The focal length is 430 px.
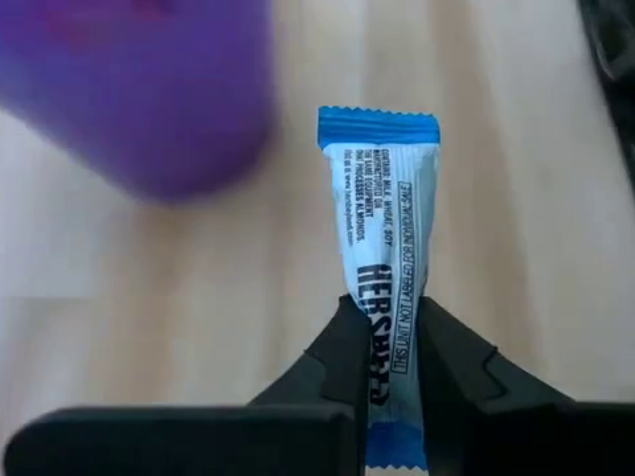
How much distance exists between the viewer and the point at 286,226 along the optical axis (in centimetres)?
21.6

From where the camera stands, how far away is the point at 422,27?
0.265 meters

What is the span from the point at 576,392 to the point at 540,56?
19.2 cm

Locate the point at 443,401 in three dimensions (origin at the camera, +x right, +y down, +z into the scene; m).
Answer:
(0.022, 0.028, 0.073)

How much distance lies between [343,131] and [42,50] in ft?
0.286

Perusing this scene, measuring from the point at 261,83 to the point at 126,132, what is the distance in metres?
0.063

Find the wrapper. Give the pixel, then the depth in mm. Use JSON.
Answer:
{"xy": [381, 347], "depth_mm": 90}

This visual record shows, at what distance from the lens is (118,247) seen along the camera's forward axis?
0.722 ft

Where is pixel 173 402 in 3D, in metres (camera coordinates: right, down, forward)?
(-0.062, 0.071, 0.188)

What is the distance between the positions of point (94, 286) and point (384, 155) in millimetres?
171

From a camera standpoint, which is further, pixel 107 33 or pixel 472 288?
pixel 472 288

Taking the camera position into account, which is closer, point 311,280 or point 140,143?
point 140,143

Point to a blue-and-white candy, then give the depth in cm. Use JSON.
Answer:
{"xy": [380, 226], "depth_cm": 9.7}

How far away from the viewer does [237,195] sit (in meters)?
0.226

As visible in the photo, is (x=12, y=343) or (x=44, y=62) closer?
(x=44, y=62)

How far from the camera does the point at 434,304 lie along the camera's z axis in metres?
0.100

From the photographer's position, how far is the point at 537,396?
59mm

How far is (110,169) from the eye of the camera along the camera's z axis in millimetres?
205

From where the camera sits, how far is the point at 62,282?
0.215 metres
